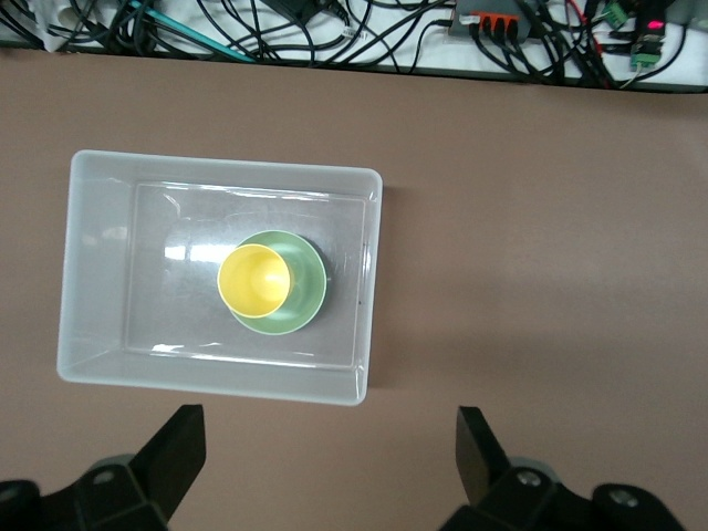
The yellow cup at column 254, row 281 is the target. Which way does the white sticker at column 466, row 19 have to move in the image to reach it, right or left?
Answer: left
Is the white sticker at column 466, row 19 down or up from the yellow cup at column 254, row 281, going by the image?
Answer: up
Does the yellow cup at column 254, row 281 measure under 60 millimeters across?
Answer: no
